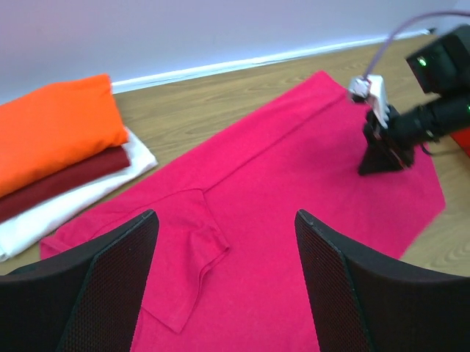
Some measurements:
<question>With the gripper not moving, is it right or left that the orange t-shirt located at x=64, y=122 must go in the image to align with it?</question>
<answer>right</answer>
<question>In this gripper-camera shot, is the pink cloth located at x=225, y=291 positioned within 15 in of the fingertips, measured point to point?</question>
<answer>Yep.</answer>
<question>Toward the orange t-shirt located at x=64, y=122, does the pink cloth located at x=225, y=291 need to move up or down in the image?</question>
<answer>up</answer>
